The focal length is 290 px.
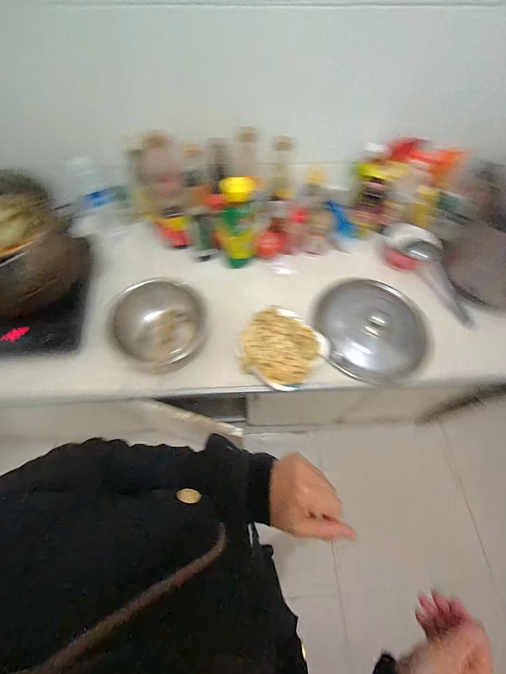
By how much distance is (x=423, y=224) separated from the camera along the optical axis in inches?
31.37

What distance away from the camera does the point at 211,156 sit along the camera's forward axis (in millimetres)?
728

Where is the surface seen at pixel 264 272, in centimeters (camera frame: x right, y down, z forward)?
(3.3, -19.0, 84.2)

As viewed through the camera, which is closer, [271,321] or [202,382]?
[271,321]

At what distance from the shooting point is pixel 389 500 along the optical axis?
1127 millimetres

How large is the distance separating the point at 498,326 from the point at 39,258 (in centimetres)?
113.9

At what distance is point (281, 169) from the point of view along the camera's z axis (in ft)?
2.618

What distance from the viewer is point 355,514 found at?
115.1cm

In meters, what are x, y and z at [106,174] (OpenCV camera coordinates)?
(-0.380, -0.421, 0.739)

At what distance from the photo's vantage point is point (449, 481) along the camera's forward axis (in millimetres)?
1117

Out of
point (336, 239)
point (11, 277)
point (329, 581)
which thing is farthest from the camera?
point (329, 581)

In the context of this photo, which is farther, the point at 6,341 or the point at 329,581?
the point at 329,581

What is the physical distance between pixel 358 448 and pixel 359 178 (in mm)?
991

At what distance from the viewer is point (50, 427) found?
86.6 cm

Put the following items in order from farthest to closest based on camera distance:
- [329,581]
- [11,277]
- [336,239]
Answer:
[329,581] > [336,239] > [11,277]

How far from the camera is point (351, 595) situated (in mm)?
1024

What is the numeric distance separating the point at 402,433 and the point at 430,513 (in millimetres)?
318

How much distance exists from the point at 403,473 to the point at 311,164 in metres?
1.163

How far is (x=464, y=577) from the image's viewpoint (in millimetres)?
1004

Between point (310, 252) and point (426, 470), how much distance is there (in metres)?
0.963

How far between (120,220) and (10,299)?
14.45 inches

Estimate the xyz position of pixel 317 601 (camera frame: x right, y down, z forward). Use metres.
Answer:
(0.229, 0.932, 1.006)

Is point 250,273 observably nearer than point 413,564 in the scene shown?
Yes
